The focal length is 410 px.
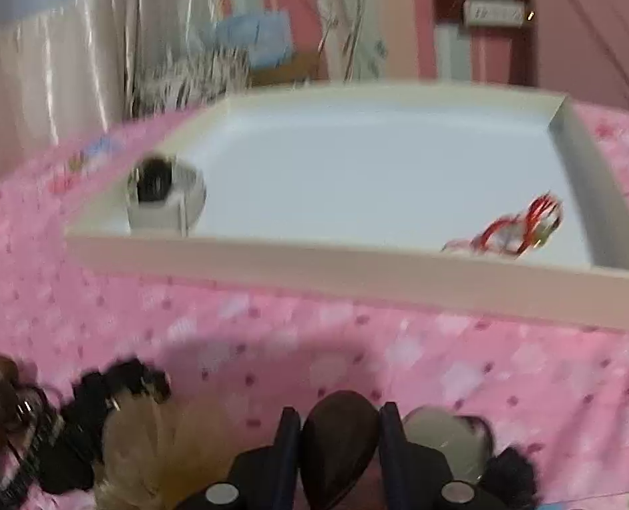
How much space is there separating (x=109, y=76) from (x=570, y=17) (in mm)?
934

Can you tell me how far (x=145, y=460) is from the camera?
0.10 m

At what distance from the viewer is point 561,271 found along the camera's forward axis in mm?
139

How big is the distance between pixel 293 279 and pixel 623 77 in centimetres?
97.1

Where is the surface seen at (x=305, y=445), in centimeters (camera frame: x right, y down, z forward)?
(-0.3, 5.2, 10.5)

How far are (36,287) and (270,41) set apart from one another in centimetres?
91.2

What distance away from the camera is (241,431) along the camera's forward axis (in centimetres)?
14.2

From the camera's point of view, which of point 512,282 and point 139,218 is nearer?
point 512,282

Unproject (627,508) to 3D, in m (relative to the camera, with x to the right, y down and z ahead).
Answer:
(0.103, 0.079, 0.085)

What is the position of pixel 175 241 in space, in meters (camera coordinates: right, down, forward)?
(-0.070, -0.008, 0.201)

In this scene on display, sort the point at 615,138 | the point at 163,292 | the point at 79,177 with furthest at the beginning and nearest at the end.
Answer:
the point at 79,177 > the point at 615,138 > the point at 163,292

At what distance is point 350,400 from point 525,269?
0.286 ft

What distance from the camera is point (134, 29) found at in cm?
67.8

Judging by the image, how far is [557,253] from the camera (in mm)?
189

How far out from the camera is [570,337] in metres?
0.15

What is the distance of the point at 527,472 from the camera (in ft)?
0.32

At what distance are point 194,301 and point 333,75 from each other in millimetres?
1004

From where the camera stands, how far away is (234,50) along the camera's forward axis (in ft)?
2.41

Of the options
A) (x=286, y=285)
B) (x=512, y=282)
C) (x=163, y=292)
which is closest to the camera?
(x=512, y=282)

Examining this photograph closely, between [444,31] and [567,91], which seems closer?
[567,91]

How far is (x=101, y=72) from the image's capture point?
1.942ft

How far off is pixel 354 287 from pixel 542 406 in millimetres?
94

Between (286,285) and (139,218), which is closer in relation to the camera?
(286,285)
